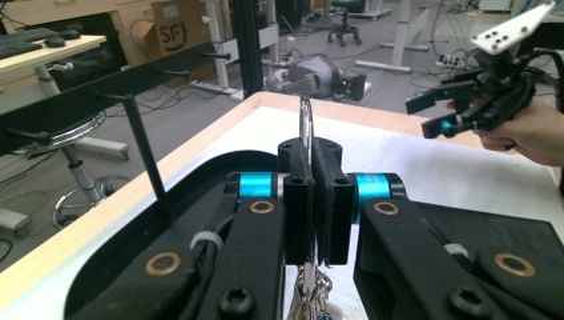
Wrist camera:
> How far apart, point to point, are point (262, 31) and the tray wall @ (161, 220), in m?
2.305 m
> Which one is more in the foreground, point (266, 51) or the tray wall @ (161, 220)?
The tray wall @ (161, 220)
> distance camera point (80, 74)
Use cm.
225.4 cm
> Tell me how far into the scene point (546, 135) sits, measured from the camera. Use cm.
32.6 cm
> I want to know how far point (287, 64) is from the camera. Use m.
2.613 m
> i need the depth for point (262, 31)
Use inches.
93.4 in
